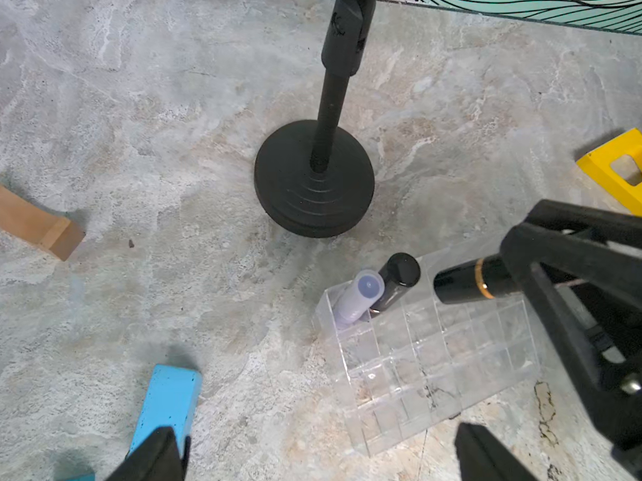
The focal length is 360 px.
(1) Which half of the photo should I crop off to keep the lone block seen at (20,217), left or right?
Solution: right
(2) To put the lone block seen at (20,217) at the image centre by sliding the object itself, should it move left or right?
Solution: right
